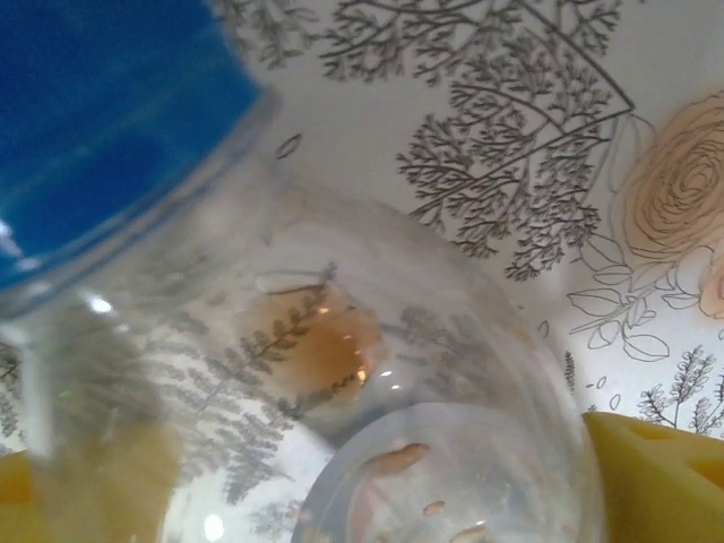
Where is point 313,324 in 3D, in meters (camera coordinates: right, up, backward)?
(-0.010, -0.010, -0.085)

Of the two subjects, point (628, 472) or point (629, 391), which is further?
point (629, 391)

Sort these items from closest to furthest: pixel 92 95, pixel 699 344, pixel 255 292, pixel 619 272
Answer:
pixel 92 95, pixel 255 292, pixel 619 272, pixel 699 344

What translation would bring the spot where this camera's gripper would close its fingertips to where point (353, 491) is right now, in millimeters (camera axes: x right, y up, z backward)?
(-5, -15, -4)

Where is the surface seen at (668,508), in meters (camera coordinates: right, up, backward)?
(0.044, -0.034, -0.064)

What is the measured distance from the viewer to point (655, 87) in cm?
8.1

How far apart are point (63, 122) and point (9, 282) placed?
1.03 inches

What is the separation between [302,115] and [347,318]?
3.8cm

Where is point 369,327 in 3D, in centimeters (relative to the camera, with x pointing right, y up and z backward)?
(0.1, -1.1, -8.8)

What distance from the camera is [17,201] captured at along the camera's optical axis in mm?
61

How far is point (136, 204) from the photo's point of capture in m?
0.07

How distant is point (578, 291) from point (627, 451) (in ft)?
0.13

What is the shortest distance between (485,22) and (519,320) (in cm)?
6.3

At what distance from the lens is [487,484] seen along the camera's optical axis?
0.10m

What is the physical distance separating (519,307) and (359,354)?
0.129 feet

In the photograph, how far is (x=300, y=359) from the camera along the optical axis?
0.09 metres

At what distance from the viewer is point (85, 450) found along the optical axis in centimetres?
7.4

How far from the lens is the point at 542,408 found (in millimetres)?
109

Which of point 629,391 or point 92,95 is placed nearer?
point 92,95

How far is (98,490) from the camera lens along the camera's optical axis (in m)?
0.07

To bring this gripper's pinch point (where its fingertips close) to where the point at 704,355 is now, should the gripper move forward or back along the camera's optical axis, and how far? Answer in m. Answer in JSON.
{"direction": "forward", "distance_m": 0.039}

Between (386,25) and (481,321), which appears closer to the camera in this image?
(386,25)

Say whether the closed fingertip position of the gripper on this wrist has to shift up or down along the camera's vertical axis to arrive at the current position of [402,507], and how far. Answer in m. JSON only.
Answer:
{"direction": "down", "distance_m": 0.018}

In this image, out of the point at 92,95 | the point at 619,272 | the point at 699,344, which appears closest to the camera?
the point at 92,95

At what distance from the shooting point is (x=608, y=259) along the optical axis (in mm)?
101

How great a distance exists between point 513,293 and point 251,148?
0.06m

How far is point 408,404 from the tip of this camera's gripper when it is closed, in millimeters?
10
